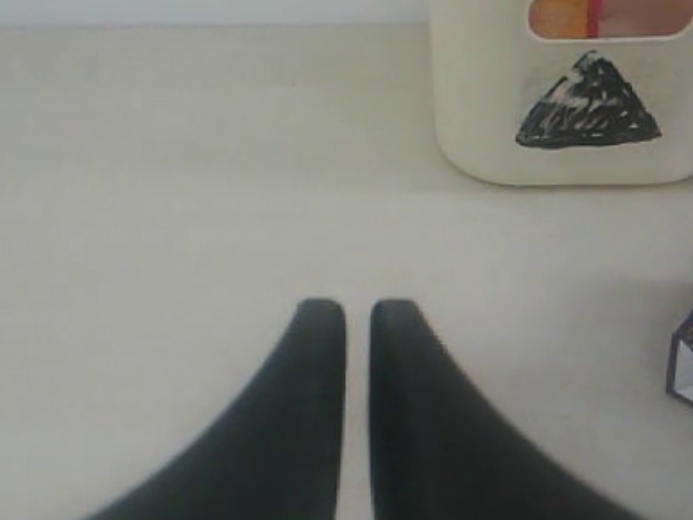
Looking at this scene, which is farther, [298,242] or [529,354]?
[298,242]

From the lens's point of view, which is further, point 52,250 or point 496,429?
point 52,250

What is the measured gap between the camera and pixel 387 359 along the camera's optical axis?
10.1 cm

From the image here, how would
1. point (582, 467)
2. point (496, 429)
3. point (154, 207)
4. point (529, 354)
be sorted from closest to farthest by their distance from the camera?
1. point (496, 429)
2. point (582, 467)
3. point (529, 354)
4. point (154, 207)

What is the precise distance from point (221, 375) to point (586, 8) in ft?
0.818

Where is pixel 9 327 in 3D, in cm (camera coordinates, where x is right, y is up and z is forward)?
(-15.5, -3.0, 41.9)

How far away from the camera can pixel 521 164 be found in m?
0.470

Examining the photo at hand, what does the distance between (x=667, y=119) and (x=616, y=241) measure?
6.9 cm

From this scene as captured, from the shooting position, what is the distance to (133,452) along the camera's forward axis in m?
0.357

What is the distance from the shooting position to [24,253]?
462mm

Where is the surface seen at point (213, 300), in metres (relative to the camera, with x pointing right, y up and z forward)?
(-0.063, -0.019, 0.424)

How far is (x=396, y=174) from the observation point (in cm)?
50.3

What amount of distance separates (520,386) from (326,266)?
0.384ft

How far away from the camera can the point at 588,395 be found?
0.365 metres

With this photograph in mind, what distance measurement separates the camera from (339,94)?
1.925ft

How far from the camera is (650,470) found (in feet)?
1.102

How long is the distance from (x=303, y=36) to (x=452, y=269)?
304mm

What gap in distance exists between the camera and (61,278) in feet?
1.457

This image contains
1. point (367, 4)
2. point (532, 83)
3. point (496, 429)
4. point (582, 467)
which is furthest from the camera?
point (367, 4)

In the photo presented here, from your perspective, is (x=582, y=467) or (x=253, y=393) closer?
(x=253, y=393)

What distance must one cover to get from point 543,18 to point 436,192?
0.112m

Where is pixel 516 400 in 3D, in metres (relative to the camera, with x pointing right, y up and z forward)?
(0.069, -0.056, 0.365)

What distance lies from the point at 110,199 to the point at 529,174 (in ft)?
0.766
